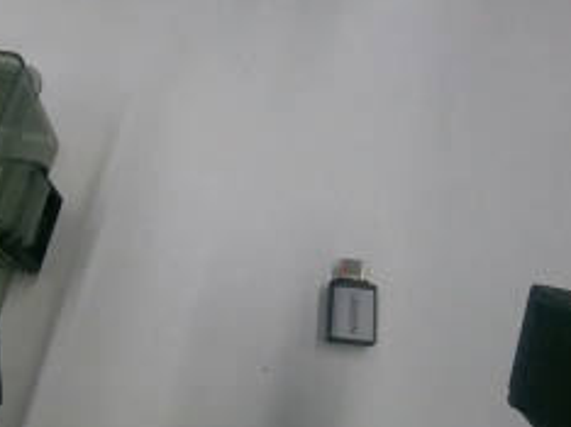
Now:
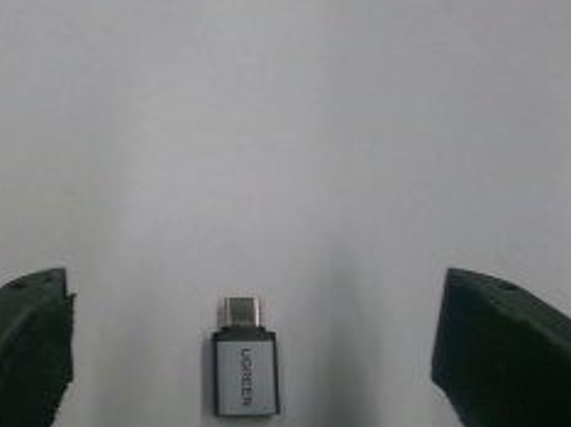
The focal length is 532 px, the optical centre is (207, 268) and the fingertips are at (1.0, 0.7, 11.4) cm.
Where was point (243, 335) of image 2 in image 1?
[353, 285]
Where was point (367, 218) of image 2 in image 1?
[451, 215]
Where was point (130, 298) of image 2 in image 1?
[270, 252]
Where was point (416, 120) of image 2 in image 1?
[496, 148]
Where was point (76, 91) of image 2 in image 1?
[239, 105]
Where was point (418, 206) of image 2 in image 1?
[492, 210]
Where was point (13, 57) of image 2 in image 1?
[195, 77]
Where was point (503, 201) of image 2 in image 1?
[562, 215]
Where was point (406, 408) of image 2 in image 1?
[470, 354]
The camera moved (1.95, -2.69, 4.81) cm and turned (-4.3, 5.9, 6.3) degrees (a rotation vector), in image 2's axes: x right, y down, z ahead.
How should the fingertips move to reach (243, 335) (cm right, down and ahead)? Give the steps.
In image 1: (353, 285)
Lens distortion: small
Without the rotation = (353, 285) rotated by (4.3, -5.9, -6.3) degrees = (295, 232)
Parallax in y = 232 - 335 = -103 px
Pixels from centre = 232 - 268 = -36 px
Depth = (focal length * move down - pixels from centre * move ahead) / parallax = (532 * (-2.69) - (-36) * 4.81) / (-103) = (-1431.08 - (-173.16)) / (-103) = -1257.92 / (-103) = 12.2 cm
Right of the camera = (x - centre x) * depth / focal length = (243 - 207) * 12.2 / 532 = 0.8 cm
Down from the camera = (y - centre y) * depth / focal length = (335 - 268) * 12.2 / 532 = 1.5 cm
Offset = (right, down, depth) - fingertips = (0.8, 1.5, 12.2) - (1.0, 0.7, 11.4) = (-0.2, 0.8, 0.8) cm
Between the fingers? maybe
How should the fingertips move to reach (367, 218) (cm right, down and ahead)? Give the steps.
In image 1: (451, 215)
Lens distortion: small
Without the rotation = (451, 215) rotated by (4.3, -5.9, -6.3) degrees = (381, 154)
Parallax in y = 154 - 218 = -64 px
Pixels from centre = 154 - 268 = -114 px
Depth = (focal length * move down - pixels from centre * move ahead) / parallax = (532 * (-2.69) - (-114) * 4.81) / (-64) = (-1431.08 - (-548.34)) / (-64) = -882.74 / (-64) = 13.8 cm
Right of the camera = (x - centre x) * depth / focal length = (367 - 207) * 13.8 / 532 = 4.2 cm
Down from the camera = (y - centre y) * depth / focal length = (218 - 268) * 13.8 / 532 = -1.3 cm
Offset = (right, down, depth) - fingertips = (4.2, -1.3, 13.8) - (1.0, 0.7, 11.4) = (3.2, -2.0, 2.4) cm
Between the fingers? no
